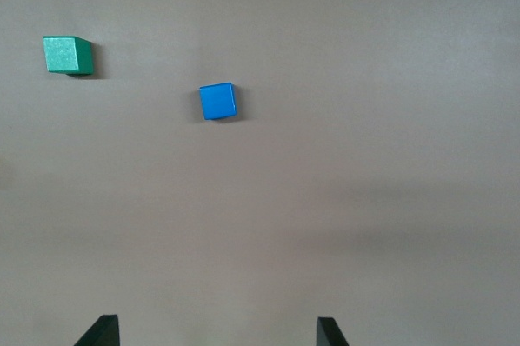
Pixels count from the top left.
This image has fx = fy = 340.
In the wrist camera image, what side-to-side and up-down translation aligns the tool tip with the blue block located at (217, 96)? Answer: Slide 2.5 cm to the left and 17.8 cm up.
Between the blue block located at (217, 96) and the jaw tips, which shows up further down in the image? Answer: The jaw tips are further down in the image.
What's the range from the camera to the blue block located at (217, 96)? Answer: About 50.1 cm.
